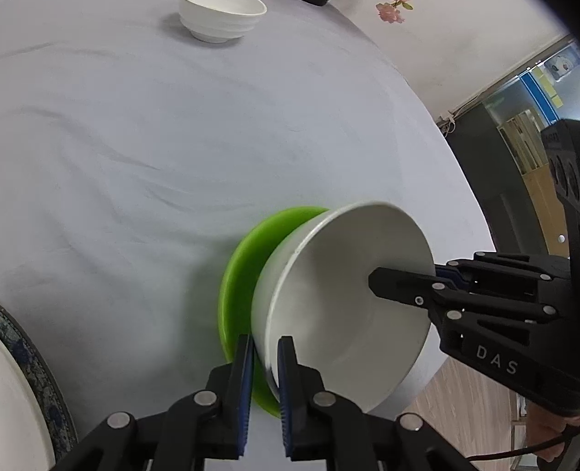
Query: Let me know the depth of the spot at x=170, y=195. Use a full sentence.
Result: The distance from the camera to the spot at x=170, y=195 is 171 mm.
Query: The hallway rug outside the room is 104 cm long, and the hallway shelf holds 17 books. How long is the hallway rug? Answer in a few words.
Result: 104 cm
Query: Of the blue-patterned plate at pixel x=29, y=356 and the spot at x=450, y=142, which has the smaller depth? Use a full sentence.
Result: From the camera's viewpoint, the closer of the blue-patterned plate at pixel x=29, y=356 and the spot at x=450, y=142 is the blue-patterned plate at pixel x=29, y=356.
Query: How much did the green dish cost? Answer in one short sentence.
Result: I can't tell its price from the photo.
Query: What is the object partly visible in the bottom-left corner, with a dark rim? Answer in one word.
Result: Plate
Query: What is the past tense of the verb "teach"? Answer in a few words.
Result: It is "taught"
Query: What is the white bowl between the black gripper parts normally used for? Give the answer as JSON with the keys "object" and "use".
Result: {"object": "white bowl", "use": "holding food"}
